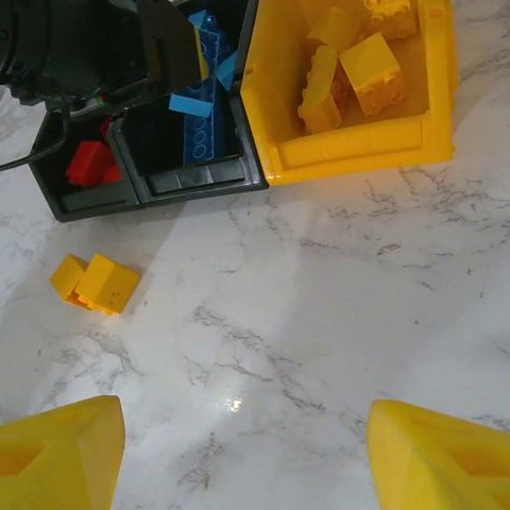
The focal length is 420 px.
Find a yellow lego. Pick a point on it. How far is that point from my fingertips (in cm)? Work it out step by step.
Where the fingertips would meet: at (245, 419), depth ≈ 9.3 cm
Yellow lego: at (369, 63), depth ≈ 28.7 cm
Ahead = object depth - fingertip depth = 28.7 - 9.3 = 19.4 cm
Right of the fingertips ≈ 8.7 cm
Down from the fingertips ≈ -17.1 cm
Straight-line distance = √(ahead² + right² + down²) = √(19.4² + 8.7² + (-17.1)²) = 27.3 cm
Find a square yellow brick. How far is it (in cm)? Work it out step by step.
Location: (107, 286)
Opposite edges: (94, 310), (118, 263)
Apparent size = √((118 - 94)² + (310 - 263)²) = 53 px
Actual size ≈ 4.4 cm
Distance = focal length × actual size / apparent size = 420 × 4.4 / 53 = 34.9 cm
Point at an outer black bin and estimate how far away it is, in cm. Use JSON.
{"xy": [148, 135], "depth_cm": 35.6}
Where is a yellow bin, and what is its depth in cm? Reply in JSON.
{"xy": [409, 133], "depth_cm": 24.3}
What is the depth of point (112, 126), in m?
0.34
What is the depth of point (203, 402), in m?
0.29
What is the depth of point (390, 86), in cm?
28.2
